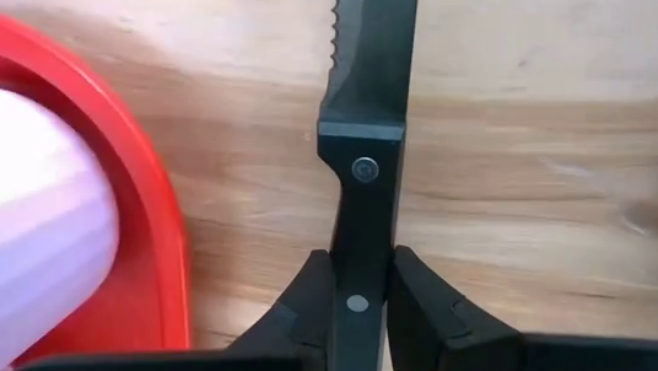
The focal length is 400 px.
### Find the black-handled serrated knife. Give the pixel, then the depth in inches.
(x=366, y=121), 3.4 inches

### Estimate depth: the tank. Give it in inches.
No tank in view, so I can't say.

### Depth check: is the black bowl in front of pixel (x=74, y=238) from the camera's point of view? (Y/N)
I can't answer that: there isn't a black bowl in the photo.

